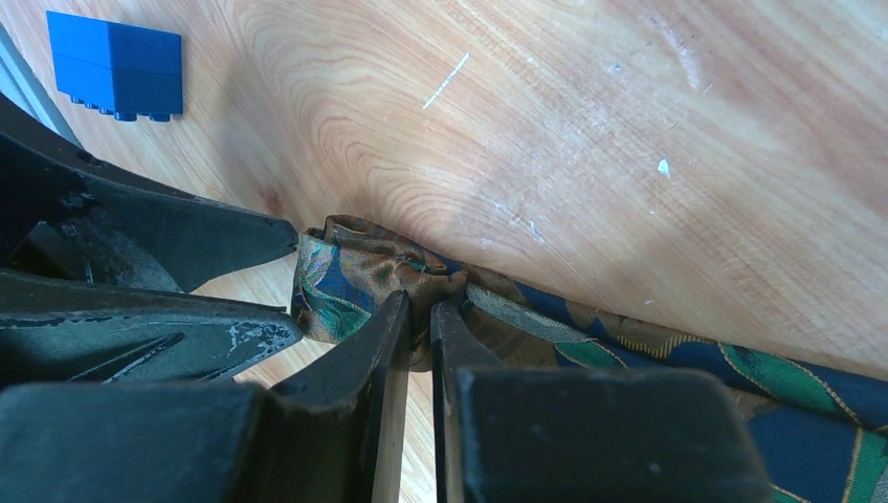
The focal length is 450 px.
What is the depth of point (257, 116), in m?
0.200
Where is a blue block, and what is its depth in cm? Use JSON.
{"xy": [115, 60], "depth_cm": 20.0}
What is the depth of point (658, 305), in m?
0.124
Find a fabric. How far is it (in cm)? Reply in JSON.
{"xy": [812, 408], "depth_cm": 10.2}
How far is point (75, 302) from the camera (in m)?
0.120
